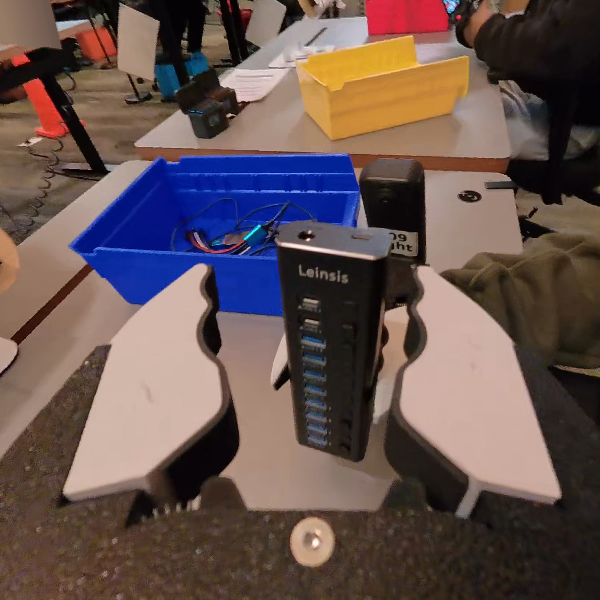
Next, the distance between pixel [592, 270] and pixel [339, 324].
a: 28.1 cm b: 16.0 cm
a
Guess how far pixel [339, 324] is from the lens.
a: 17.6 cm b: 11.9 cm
a
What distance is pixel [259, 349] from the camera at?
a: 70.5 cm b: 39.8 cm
b
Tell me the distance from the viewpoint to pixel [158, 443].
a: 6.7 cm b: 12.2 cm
a
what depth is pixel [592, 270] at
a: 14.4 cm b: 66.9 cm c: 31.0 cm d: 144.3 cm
c
